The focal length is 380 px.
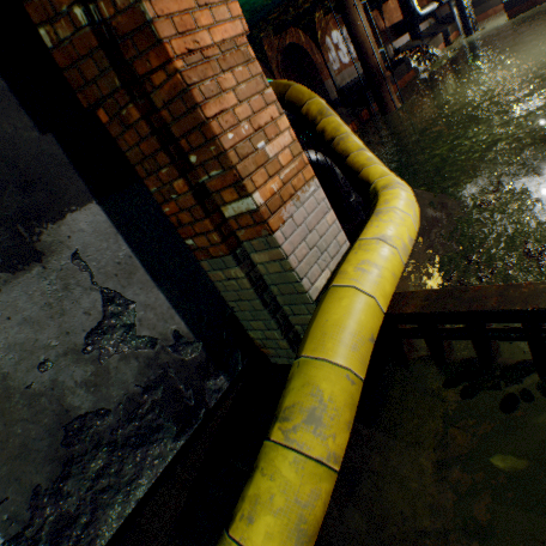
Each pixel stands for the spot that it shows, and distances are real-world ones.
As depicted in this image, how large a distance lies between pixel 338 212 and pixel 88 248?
15.4 ft

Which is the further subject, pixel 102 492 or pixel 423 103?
pixel 423 103

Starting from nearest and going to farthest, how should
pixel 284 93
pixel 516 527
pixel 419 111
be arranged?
pixel 516 527
pixel 284 93
pixel 419 111

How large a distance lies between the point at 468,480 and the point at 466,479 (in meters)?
0.01

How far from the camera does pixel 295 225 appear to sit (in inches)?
99.7

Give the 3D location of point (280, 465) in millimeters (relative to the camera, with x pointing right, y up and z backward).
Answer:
(42, -937, -1891)

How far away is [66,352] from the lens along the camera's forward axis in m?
2.15

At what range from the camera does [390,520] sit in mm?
2079

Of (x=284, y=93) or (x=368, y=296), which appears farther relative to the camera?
(x=284, y=93)

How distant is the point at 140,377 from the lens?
95.7 inches

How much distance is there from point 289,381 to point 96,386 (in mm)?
1105

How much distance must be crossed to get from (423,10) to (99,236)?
3270 centimetres

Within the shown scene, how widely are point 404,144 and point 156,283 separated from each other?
19122mm

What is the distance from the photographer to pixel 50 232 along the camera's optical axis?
2.14m

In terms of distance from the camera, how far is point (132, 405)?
238cm

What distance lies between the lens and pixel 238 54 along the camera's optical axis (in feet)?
7.65

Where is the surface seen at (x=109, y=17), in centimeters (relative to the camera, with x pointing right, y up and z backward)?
(-84, 132, -198)

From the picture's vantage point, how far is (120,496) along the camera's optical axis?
2286 mm

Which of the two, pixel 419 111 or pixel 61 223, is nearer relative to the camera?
pixel 61 223

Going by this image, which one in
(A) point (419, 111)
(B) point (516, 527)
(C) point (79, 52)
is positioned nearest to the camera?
(B) point (516, 527)

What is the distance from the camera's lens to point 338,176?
6.11 meters

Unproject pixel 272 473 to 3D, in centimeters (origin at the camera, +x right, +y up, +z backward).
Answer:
(0, -98, -189)

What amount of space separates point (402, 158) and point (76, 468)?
20135 millimetres
